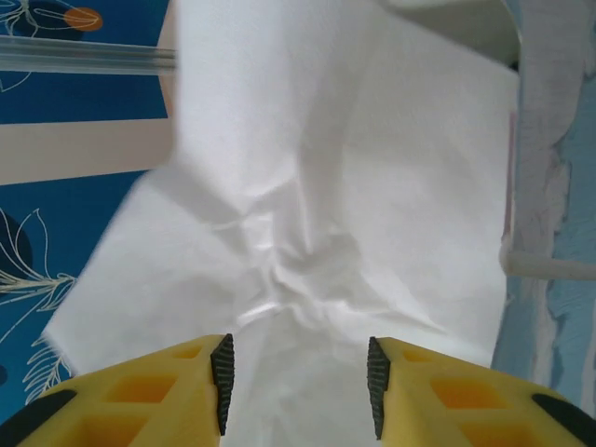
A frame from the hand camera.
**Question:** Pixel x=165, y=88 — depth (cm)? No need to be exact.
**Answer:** 78 cm

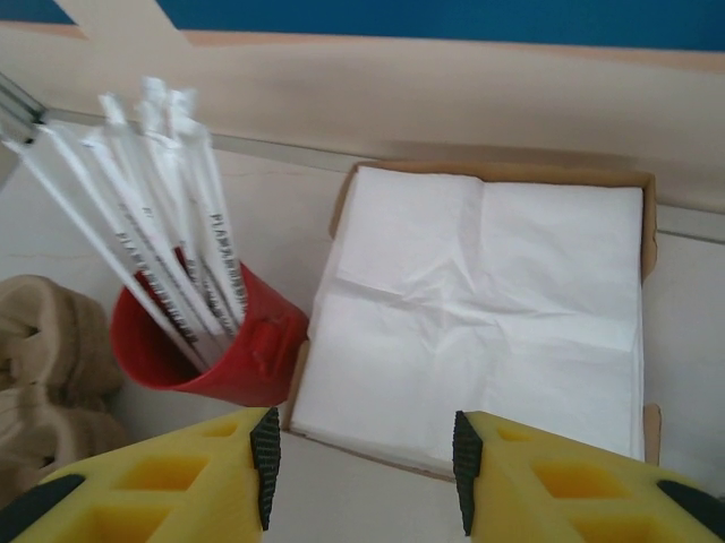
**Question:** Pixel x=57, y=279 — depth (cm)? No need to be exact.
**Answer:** 47 cm

